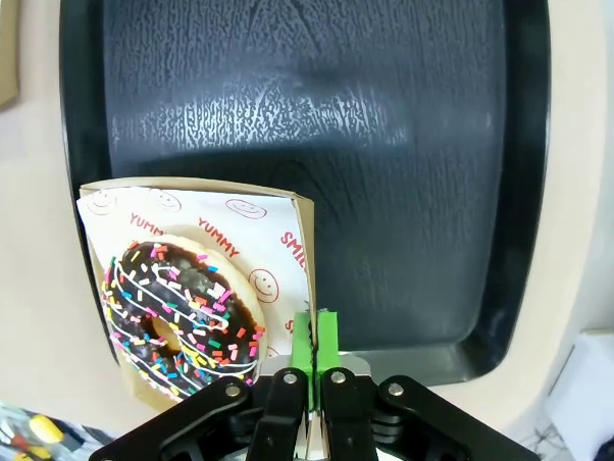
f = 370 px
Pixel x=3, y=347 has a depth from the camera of 28 cm.
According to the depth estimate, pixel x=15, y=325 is 27 cm from the camera.
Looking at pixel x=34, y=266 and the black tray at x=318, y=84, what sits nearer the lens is the black tray at x=318, y=84.
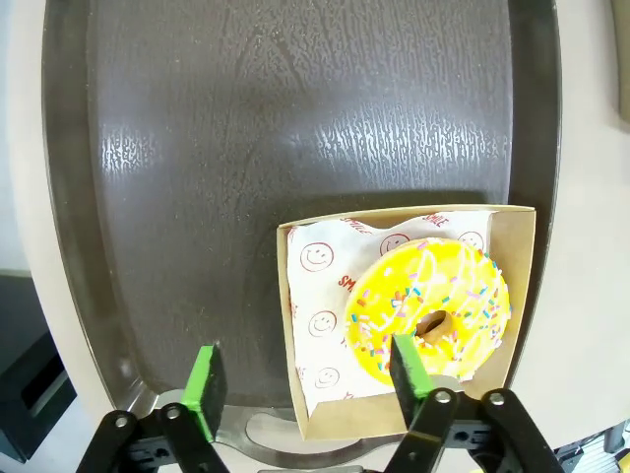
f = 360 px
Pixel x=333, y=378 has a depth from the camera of 20 cm.
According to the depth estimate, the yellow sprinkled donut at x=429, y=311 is 17 cm from the camera.
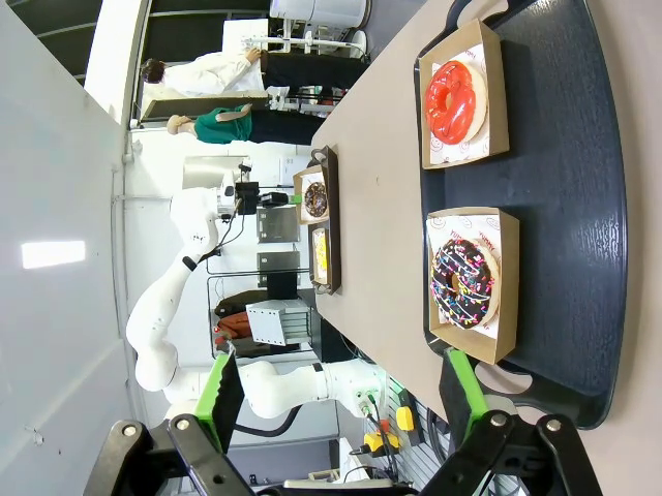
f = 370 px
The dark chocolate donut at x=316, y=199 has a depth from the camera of 96 cm.
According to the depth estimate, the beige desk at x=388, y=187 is 64 cm from the camera.
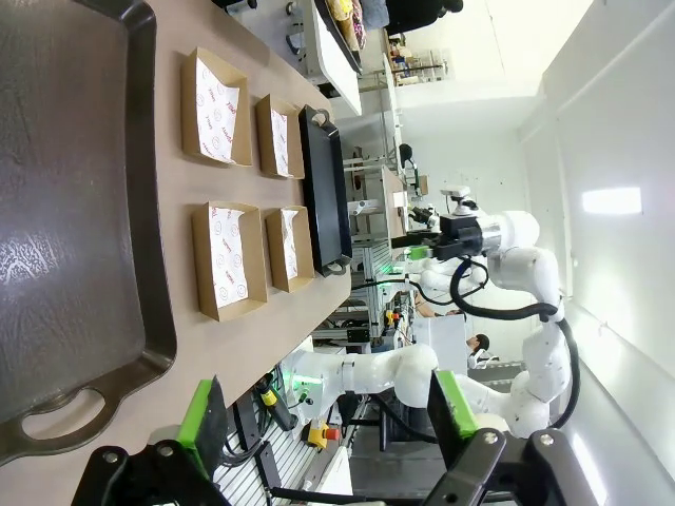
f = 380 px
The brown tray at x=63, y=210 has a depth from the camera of 25 cm.
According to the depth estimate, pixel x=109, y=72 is 29 cm from the camera.
